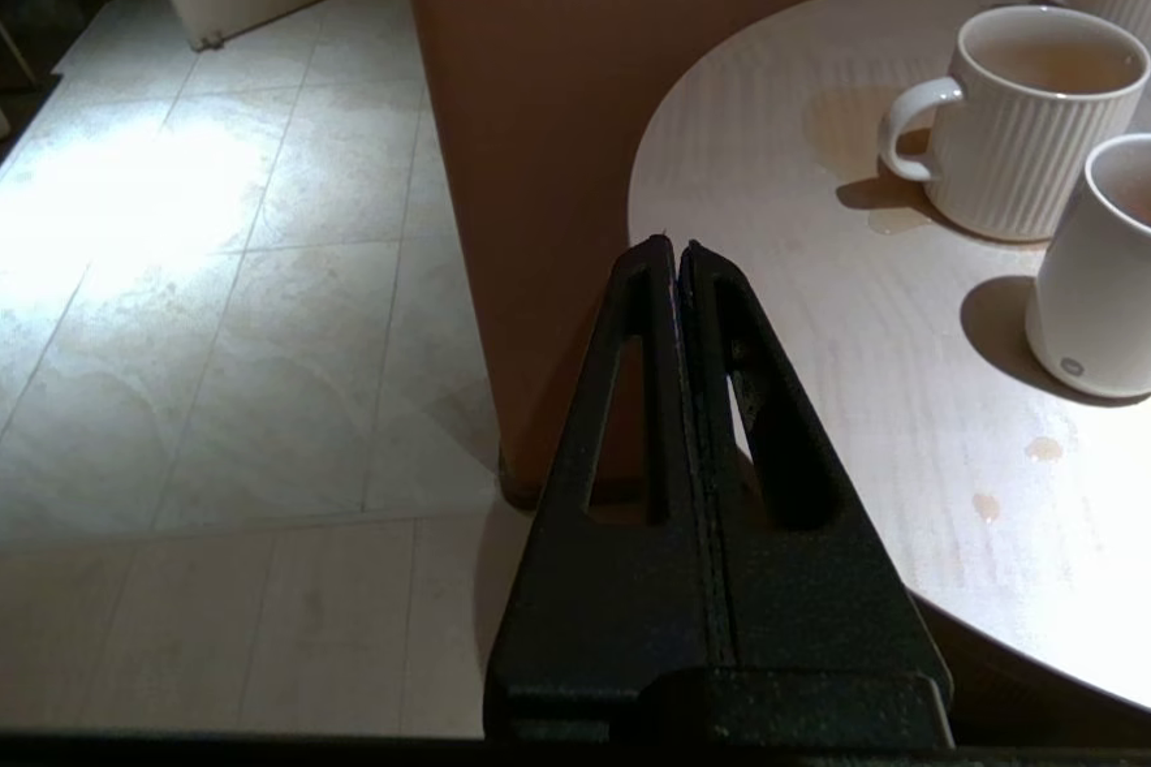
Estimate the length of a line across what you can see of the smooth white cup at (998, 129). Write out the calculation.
True size ≈ 13.0 cm
Endpoints: (941, 212), (1080, 13)
Size in the image = √((1080 - 941)² + (212 - 13)²) = 243 px
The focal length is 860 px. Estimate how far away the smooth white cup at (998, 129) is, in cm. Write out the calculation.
Distance = focal length × true size / size in the image = 860 × 13.0 / 243 = 46.0 cm
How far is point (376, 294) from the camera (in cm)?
155.4
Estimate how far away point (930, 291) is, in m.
0.46
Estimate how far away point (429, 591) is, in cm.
116.9
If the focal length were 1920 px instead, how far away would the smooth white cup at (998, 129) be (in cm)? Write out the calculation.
Distance = focal length × true size / size in the image = 1920 × 13.0 / 243 = 102.7 cm
